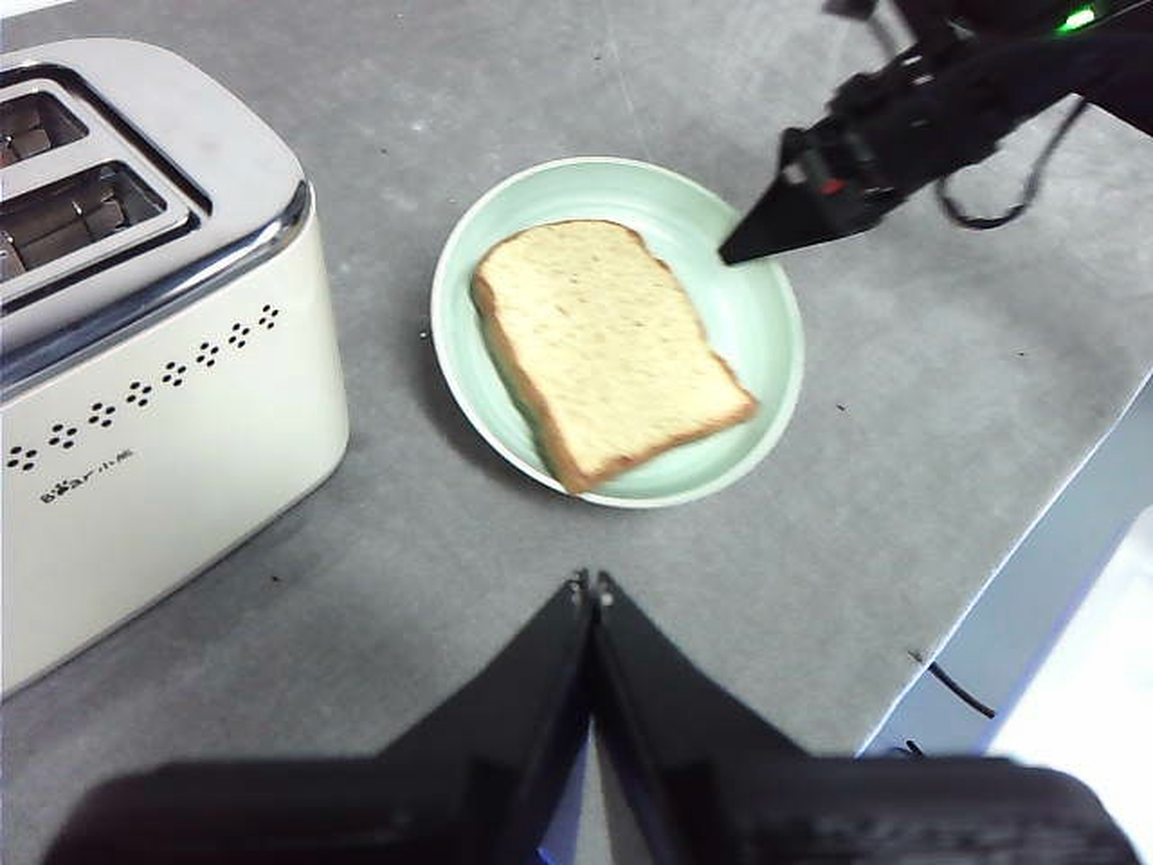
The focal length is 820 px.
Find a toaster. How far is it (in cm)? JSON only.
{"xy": [146, 361], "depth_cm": 27.6}
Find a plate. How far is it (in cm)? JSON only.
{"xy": [721, 316], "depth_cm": 50.6}
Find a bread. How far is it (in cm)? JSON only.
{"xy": [604, 345], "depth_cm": 45.8}
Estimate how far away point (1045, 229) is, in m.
0.644
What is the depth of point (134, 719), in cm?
36.6
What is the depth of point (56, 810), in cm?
34.3
